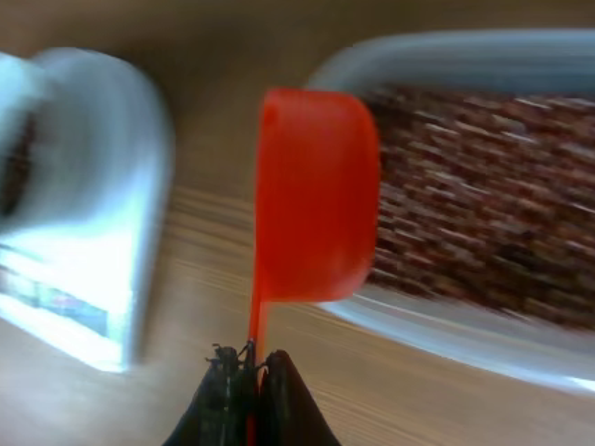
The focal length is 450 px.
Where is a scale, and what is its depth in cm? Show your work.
Position in the image: (72, 247)
Endpoints: (17, 324), (68, 49)
Size in pixels = sqrt((68 - 17)^2 + (324 - 49)^2) = 280 px
Real size ≈ 22.3 cm
Distance from the camera = focal length * real size / size in pixels = 450 * 22.3 / 280 = 35.8 cm
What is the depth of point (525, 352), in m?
0.15
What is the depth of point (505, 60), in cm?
16.4
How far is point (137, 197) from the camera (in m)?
0.30
